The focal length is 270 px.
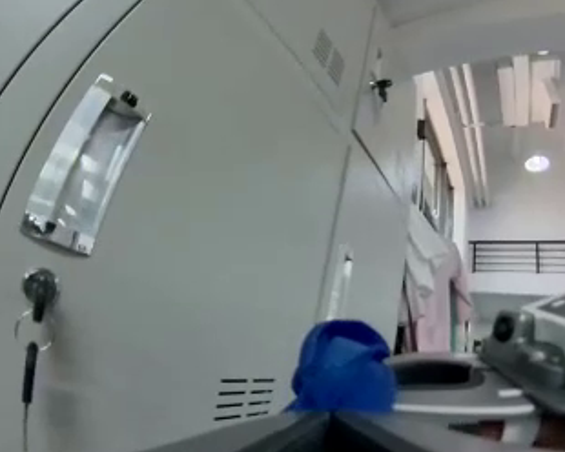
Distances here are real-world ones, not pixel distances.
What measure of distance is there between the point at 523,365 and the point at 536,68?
490.7cm

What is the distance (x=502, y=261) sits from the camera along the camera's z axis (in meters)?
4.37

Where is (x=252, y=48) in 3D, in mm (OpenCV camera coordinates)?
(-33, -179, 261)

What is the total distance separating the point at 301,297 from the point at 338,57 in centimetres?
35.6

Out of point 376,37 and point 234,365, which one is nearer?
point 234,365

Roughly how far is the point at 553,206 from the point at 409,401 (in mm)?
6363

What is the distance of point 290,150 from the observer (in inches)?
11.61

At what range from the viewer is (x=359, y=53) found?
45.1 cm

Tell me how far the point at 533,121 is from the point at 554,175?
61.95 inches

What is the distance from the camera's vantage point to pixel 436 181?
13.791 ft

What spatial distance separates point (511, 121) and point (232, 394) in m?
5.38

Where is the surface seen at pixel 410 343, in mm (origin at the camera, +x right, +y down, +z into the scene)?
(520, 471, 966)

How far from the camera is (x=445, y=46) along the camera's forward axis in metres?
1.22

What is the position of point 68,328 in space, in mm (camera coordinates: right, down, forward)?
(-127, 54, 135)

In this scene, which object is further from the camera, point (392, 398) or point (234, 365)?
point (234, 365)

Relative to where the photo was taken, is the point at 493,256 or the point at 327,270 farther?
the point at 493,256

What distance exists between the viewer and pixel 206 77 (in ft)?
0.73

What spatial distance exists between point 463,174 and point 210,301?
5672 millimetres

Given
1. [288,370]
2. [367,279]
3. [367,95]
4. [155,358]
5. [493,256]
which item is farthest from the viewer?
[493,256]

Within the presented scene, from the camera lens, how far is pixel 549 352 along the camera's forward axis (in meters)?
0.09

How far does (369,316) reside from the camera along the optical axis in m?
0.40

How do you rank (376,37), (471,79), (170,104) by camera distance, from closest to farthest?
(170,104) < (376,37) < (471,79)

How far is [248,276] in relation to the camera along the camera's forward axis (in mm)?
239
